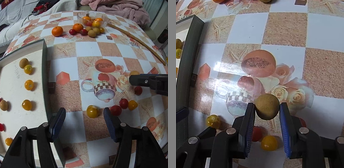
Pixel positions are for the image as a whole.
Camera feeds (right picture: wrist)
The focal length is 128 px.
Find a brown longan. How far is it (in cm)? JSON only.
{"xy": [267, 106], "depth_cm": 11.3}
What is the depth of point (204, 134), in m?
0.130
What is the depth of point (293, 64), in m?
0.170
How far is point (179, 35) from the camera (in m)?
0.265
